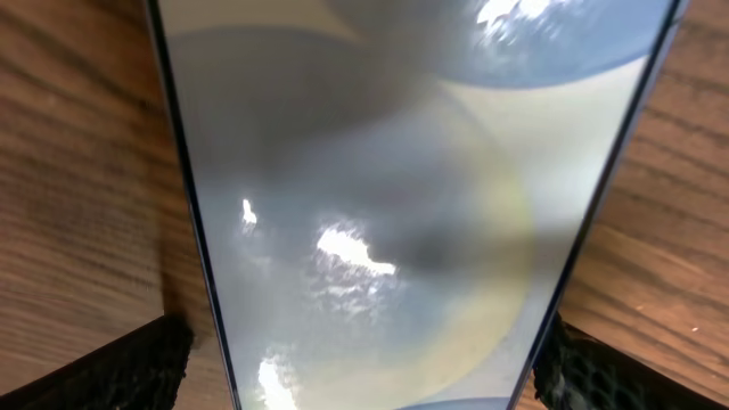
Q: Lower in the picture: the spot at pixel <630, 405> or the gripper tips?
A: the spot at pixel <630, 405>
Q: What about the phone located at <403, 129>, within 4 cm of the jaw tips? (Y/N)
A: N
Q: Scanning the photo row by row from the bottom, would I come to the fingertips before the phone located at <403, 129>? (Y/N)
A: Y
